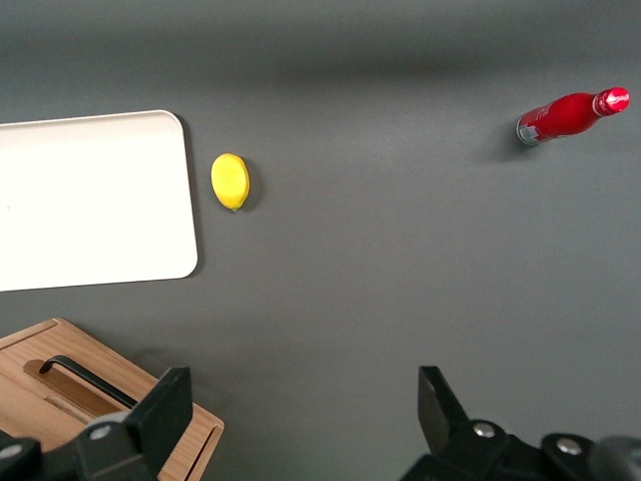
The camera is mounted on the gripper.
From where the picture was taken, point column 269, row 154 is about 624 mm away.
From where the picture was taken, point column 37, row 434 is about 460 mm away.
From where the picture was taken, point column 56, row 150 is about 622 mm away.
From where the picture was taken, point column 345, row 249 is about 641 mm away.
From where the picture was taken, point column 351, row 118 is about 617 mm away.
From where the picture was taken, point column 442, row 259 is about 643 mm away.
